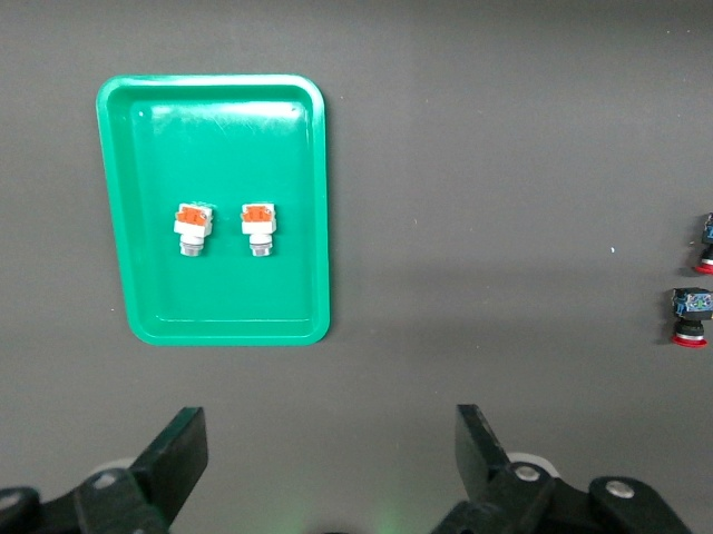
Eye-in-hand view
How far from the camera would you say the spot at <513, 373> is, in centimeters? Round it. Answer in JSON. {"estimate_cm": 61}
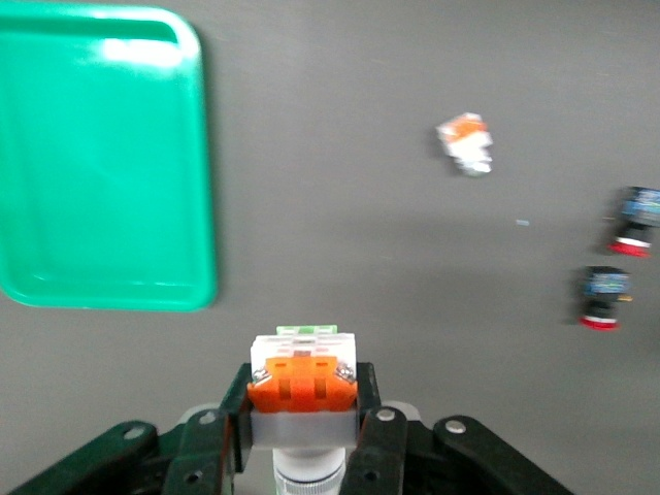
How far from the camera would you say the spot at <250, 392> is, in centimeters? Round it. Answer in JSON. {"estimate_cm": 14}
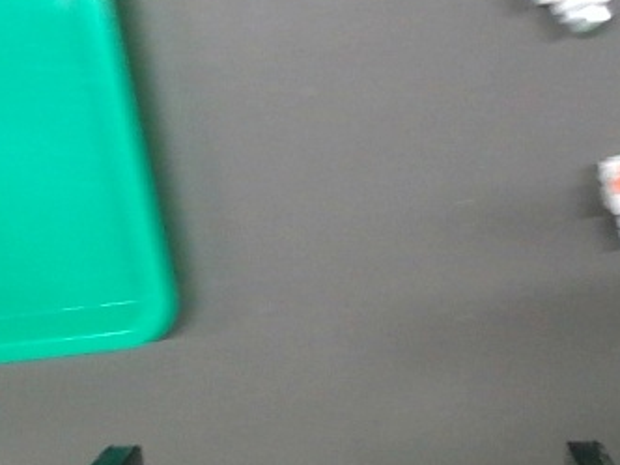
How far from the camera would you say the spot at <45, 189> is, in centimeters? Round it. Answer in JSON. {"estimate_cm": 54}
